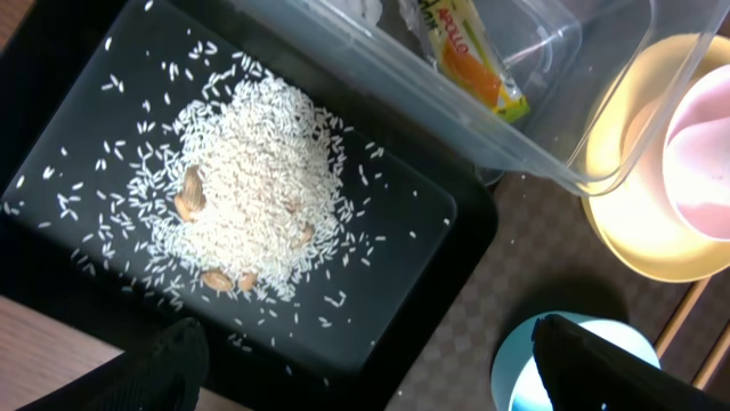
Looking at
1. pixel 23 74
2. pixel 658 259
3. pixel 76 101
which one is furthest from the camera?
pixel 658 259

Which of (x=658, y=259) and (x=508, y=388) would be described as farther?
(x=658, y=259)

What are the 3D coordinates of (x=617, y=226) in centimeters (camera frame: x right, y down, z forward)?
(19.6, 1.6, 28.8)

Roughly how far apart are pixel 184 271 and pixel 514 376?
0.752ft

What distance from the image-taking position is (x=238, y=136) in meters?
0.234

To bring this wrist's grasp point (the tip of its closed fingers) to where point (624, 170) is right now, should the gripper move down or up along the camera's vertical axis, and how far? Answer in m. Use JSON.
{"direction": "up", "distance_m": 0.051}

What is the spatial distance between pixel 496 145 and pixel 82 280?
25.1cm

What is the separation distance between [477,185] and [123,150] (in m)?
0.220

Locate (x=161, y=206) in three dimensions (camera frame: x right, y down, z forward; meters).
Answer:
(-0.129, 0.000, 0.230)

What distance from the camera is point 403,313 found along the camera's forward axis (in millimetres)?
265

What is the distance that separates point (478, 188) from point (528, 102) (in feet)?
0.250

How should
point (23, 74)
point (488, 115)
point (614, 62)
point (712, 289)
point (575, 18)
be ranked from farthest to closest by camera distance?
point (712, 289), point (575, 18), point (614, 62), point (23, 74), point (488, 115)

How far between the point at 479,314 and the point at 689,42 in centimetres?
20.3

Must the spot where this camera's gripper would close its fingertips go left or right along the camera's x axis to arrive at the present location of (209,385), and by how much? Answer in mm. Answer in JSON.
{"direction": "left", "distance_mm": 91}

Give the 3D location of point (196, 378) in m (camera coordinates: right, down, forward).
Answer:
(-0.043, 0.043, 0.093)

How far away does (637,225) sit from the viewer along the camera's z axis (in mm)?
291

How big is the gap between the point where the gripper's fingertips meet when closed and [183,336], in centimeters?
4.3

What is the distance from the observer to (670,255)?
296 millimetres

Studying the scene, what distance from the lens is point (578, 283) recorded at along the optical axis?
29.2 centimetres

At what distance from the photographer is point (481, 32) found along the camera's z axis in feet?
0.778

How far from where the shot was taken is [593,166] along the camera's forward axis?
0.278m

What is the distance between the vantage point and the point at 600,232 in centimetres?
27.6

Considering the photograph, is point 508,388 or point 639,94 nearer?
point 508,388

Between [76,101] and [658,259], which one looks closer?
[76,101]

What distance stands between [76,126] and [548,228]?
324mm

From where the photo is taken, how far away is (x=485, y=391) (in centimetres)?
28.7

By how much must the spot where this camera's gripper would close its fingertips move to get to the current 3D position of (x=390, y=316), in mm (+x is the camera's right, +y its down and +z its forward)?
(18, 45, 171)
